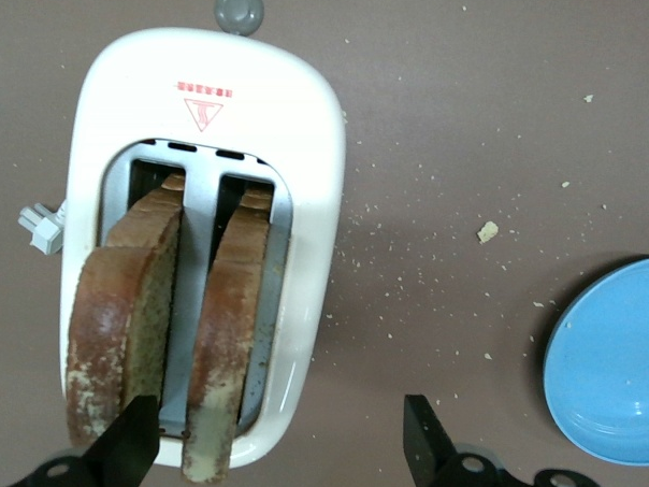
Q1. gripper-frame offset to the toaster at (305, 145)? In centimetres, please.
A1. right 0.9 centimeters, then up 10.5 centimeters, then forward 3.2 centimeters

